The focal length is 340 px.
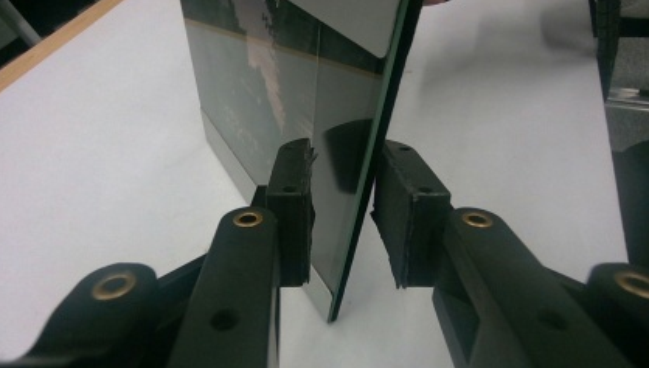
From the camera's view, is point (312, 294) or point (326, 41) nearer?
point (326, 41)

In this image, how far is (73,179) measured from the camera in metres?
0.235

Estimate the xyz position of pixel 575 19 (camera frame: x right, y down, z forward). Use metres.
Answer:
(0.211, -0.138, 0.282)

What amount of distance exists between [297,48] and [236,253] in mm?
67

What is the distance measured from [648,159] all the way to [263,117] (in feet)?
1.208

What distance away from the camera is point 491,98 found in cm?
23.5

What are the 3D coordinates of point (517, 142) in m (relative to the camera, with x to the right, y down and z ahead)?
(0.120, -0.026, 0.208)

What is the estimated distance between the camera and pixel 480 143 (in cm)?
21.1

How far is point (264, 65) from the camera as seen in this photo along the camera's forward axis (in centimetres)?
12.9

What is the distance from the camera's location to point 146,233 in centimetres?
19.9

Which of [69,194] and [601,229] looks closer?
[601,229]

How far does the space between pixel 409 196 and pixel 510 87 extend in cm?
20.7

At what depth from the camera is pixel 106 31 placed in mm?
378

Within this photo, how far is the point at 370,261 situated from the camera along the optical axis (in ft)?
0.567

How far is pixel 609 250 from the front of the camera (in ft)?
0.529

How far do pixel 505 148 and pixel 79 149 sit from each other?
30.2cm

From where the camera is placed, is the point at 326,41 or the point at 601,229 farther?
the point at 601,229
